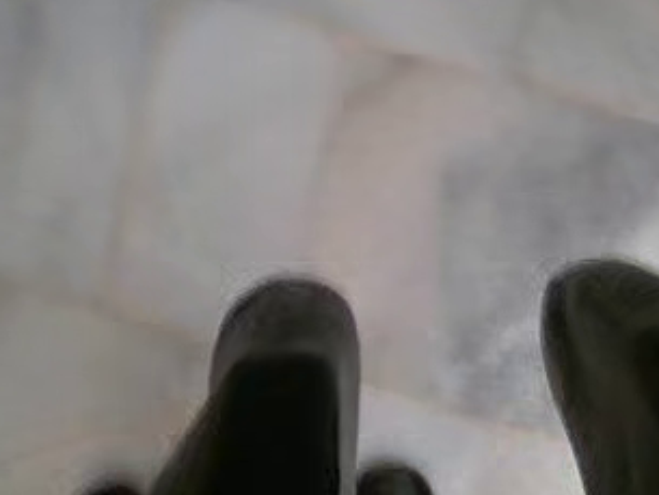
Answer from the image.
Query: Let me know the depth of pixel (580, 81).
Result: About 24.8 inches
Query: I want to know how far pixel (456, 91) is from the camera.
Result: About 25.2 inches
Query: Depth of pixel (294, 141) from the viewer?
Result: About 25.5 inches
